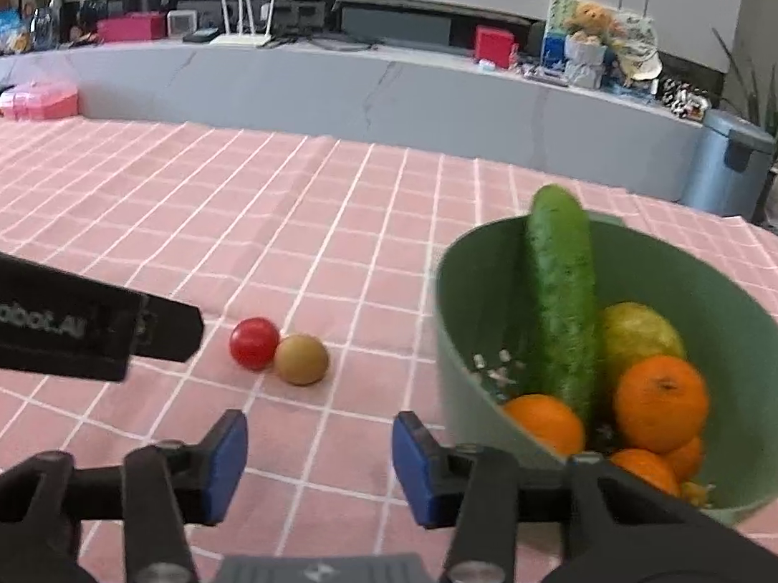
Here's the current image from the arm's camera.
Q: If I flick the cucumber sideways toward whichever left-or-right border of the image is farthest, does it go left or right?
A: left
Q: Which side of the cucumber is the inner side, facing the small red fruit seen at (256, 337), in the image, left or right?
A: left
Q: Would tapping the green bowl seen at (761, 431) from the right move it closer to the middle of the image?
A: yes
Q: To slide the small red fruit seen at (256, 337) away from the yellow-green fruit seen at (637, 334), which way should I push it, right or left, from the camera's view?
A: left
